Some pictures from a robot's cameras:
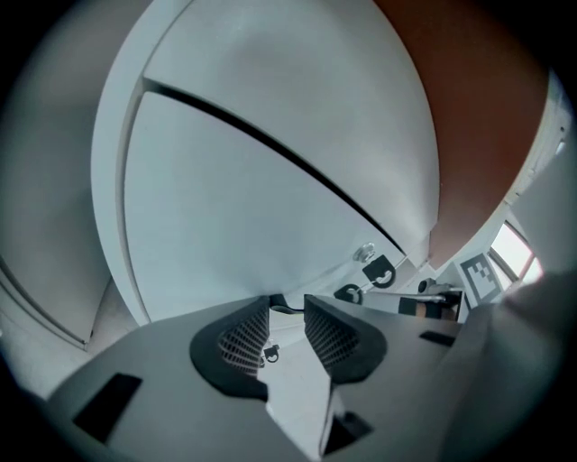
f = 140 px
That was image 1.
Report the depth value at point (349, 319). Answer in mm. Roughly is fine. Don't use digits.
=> Sixty-four millimetres.
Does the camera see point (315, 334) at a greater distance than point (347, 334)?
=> Yes.
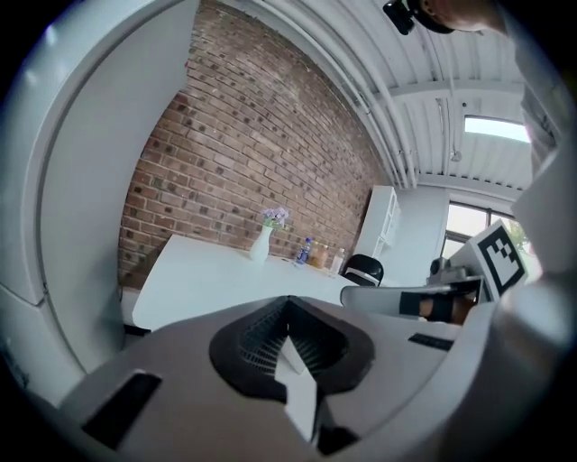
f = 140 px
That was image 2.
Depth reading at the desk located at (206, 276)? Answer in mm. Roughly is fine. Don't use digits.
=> Three hundred ninety-seven millimetres.
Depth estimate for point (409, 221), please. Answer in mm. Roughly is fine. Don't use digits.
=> Two thousand ninety-nine millimetres.
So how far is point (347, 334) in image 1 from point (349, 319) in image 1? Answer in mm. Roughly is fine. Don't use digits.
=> Nine millimetres.
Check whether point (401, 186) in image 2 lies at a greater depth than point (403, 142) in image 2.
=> Yes.
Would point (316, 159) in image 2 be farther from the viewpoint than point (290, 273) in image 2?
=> Yes.
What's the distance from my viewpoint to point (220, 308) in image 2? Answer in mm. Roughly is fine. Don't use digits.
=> Two hundred eighty-four millimetres.
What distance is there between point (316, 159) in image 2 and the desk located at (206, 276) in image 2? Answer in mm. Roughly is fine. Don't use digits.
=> One thousand ninety-nine millimetres.
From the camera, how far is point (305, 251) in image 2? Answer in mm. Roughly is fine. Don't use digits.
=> One thousand thirty-one millimetres.
